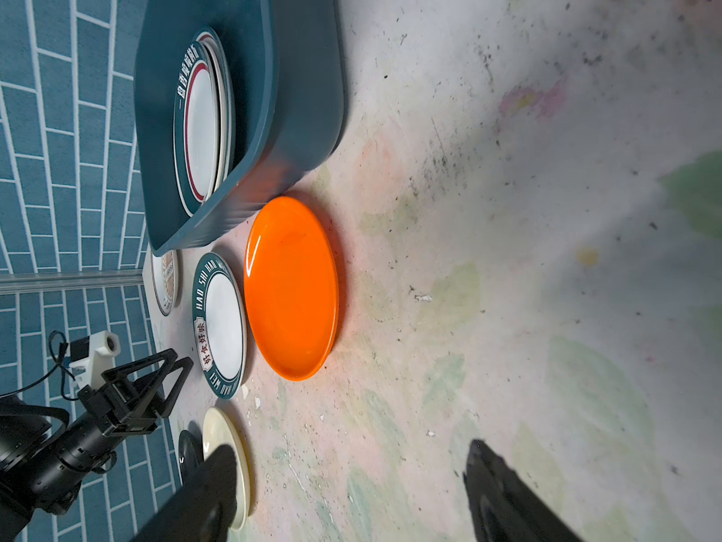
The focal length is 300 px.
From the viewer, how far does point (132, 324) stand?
2.640 feet

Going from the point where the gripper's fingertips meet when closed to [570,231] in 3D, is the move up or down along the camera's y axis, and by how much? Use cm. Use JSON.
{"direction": "up", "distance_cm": 7.0}

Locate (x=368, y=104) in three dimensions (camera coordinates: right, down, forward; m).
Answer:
(0.004, -0.106, 0.214)

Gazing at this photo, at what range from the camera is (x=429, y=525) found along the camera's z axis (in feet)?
0.634

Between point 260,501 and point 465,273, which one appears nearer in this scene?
point 465,273

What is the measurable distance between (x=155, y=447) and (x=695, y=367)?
0.940 meters

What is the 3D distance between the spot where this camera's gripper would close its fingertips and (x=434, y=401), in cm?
11.0

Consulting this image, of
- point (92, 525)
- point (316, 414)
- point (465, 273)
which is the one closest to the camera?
point (465, 273)

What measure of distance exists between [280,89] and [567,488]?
23.6 centimetres

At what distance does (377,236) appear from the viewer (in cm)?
21.3

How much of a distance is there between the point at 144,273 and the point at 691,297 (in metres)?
1.007

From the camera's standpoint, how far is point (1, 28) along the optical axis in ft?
1.226

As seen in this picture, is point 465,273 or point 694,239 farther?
point 465,273

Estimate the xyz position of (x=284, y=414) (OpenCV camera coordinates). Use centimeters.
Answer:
(-8.3, 14.4, 31.6)

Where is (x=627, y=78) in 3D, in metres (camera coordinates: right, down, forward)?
(0.100, -0.068, 0.124)

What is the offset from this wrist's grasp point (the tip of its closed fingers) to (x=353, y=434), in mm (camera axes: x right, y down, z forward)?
(-1, 68, 147)

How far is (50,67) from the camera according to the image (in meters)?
0.424

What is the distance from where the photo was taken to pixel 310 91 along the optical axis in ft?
0.620

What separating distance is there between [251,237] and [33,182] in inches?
22.09

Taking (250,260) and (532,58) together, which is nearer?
(532,58)

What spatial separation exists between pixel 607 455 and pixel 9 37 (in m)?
0.708

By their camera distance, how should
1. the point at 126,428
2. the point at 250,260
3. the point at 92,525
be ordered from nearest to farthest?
the point at 250,260 → the point at 126,428 → the point at 92,525

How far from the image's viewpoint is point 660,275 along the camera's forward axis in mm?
119

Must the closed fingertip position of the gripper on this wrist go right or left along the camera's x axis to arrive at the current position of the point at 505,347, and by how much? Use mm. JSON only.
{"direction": "right", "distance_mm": 79}

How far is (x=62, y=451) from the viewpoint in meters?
0.315

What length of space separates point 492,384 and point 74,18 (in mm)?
627

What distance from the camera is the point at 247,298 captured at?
12.40 inches
